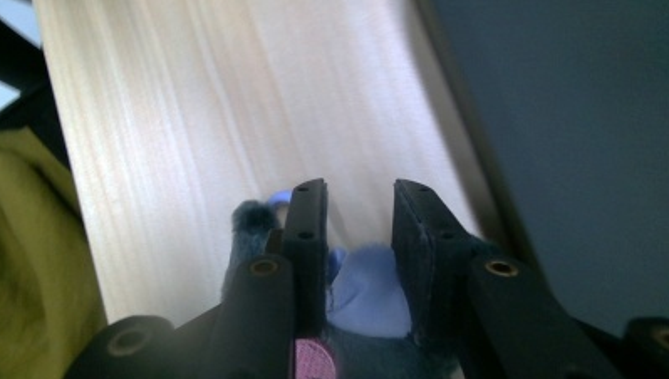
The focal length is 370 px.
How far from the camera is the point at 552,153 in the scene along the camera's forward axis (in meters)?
0.131

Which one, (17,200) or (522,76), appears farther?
(17,200)

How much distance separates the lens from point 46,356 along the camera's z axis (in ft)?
0.686

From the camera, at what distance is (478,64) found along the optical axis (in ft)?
0.454

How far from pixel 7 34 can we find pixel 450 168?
451 mm

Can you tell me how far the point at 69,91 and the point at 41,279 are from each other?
0.393 ft

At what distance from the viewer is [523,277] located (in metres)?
0.068

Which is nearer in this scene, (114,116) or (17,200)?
(114,116)

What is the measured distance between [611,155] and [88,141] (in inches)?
8.63

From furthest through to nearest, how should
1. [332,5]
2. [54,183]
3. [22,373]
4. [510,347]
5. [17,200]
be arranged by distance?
[54,183], [17,200], [22,373], [332,5], [510,347]

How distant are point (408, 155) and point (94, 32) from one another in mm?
164

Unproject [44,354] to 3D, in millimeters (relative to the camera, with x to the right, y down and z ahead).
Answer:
(-172, 98, 210)

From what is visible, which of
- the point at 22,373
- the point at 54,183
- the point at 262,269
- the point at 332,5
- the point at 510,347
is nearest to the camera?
the point at 510,347

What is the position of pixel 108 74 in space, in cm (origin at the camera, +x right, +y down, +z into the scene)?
(-10.9, -5.5, 17.2)

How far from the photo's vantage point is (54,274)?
215 mm

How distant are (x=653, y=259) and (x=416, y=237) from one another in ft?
0.318

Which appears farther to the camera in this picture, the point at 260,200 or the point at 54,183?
the point at 54,183

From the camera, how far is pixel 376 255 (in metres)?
0.116

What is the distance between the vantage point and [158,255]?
0.158 m

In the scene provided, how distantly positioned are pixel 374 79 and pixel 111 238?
0.137 m

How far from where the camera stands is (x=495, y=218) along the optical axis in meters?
0.134

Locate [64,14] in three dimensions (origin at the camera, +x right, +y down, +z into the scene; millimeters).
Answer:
(-137, -89, 180)

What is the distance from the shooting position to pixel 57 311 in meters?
0.208
